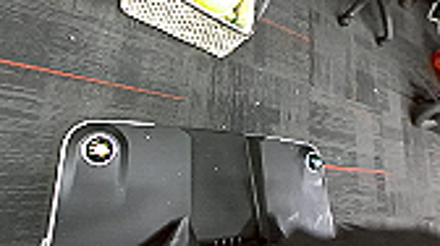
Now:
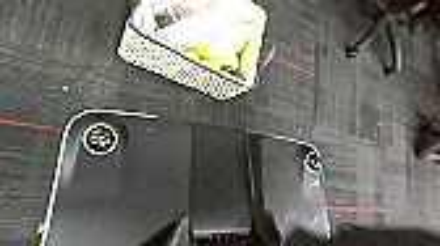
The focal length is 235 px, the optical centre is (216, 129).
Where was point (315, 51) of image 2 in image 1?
[309, 16]
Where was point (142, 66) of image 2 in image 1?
[145, 21]
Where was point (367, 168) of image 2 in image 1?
[365, 131]
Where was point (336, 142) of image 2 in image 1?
[334, 104]
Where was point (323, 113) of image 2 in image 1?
[320, 77]
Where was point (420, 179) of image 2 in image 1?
[417, 145]
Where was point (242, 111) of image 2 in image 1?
[241, 70]
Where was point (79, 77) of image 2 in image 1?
[85, 27]
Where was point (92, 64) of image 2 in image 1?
[97, 16]
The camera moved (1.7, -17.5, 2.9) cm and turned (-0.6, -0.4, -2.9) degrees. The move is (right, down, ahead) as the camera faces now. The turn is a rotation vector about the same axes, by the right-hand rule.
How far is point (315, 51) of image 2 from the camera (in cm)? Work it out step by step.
Match in image 1: (309, 16)
Lens distortion: small
Without the rotation = (309, 16) rotated by (0.6, 0.4, 2.9) degrees = (317, 18)
Parallax in y = 18 - 51 = -33 px
Pixels from centre = 18 - 129 = -111 px
Depth = (focal length * move down - pixels from centre * move ahead) / parallax = (235 * (-17.5) - (-111) * 2.9) / (-33) = (-4112.5 - (-321.9)) / (-33) = -3790.6 / (-33) = 114.9 cm
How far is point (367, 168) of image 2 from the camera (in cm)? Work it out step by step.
Match in image 1: (365, 131)
Lens distortion: small
Without the rotation = (365, 131) rotated by (0.6, 0.4, 2.9) degrees = (367, 136)
Parallax in y = 136 - 168 = -32 px
Pixels from centre = 136 - 129 = 7 px
Depth = (focal length * move down - pixels from centre * move ahead) / parallax = (235 * (-17.5) - 7 * 2.9) / (-32) = (-4112.5 - 20.3) / (-32) = -4132.8 / (-32) = 129.2 cm
